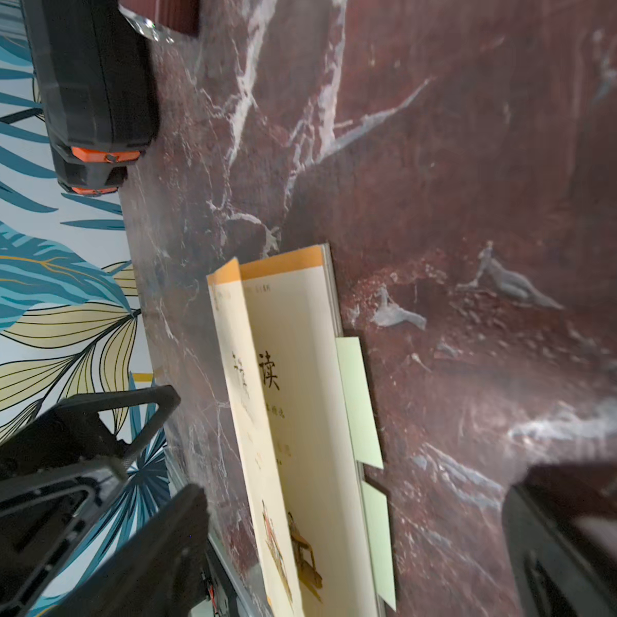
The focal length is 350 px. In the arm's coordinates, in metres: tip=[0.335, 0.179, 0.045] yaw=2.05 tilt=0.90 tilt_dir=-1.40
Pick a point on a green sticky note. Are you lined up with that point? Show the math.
Green sticky note: pixel (367, 451)
Where the gripper would land if it went straight down: (437, 447)
Error right in the picture ≈ -0.035 m
Error up in the picture ≈ -0.019 m
Picture right, in the arm's axes = (cos(yaw), sin(yaw)) = (cos(2.05), sin(2.05)) = (-0.461, 0.887)
Picture up, in the arm's axes = (-sin(yaw), cos(yaw)) = (-0.887, -0.461)
Move = error right × picture right + error up × picture up = -0.035 × (-0.461, 0.887) + (-0.019) × (-0.887, -0.461) = (0.033, -0.022) m
Target = tip + move = (0.335, 0.179) + (0.033, -0.022) = (0.368, 0.157) m
Length of the move = √(0.033² + (-0.022)²) = 0.040 m
Lined up (within 0.02 m)? 0.040 ≥ 0.02, so no
